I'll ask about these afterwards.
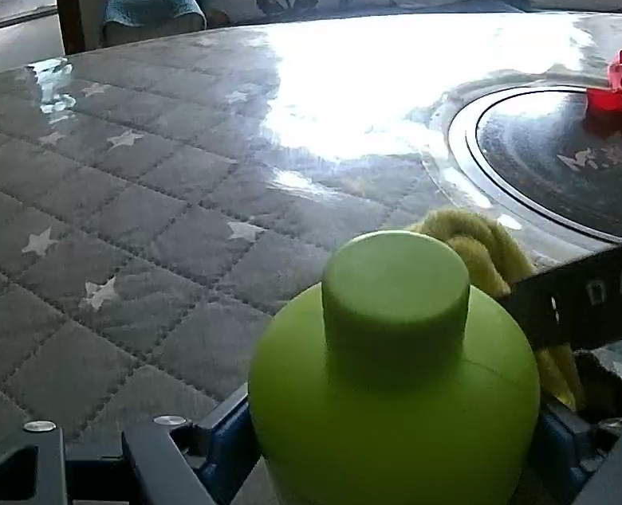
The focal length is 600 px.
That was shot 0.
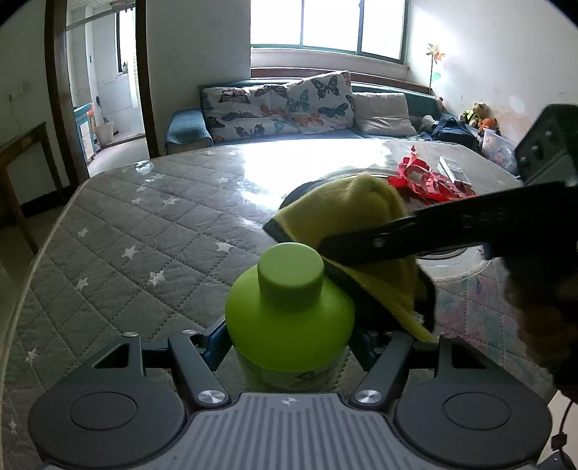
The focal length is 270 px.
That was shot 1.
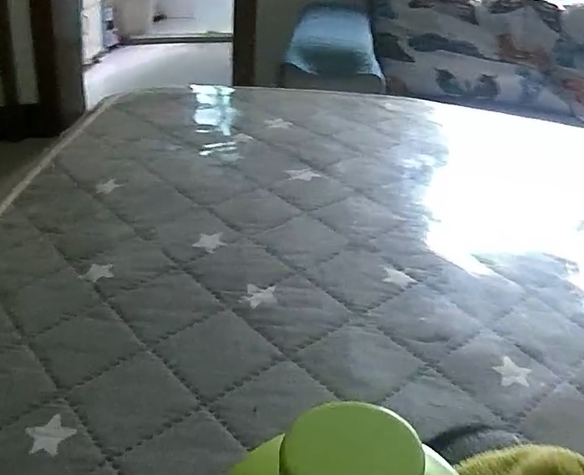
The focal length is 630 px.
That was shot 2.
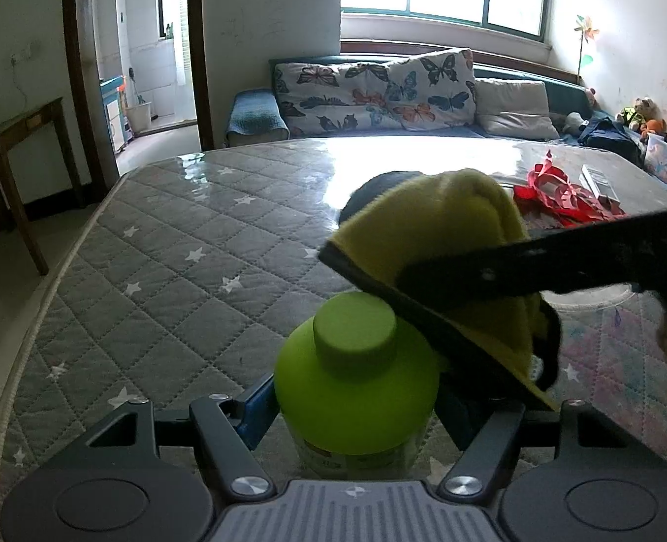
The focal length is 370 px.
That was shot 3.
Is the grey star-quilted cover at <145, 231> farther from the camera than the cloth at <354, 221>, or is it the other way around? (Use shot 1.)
The grey star-quilted cover

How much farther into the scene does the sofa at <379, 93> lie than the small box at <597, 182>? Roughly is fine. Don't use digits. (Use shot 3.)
One thousand two hundred twenty-six millimetres

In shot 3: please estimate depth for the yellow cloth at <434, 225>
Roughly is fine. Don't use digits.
One hundred thirty-nine millimetres

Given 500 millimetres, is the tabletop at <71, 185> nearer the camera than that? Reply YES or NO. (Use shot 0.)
YES

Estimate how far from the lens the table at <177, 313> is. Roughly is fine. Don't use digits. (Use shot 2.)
Three hundred forty millimetres

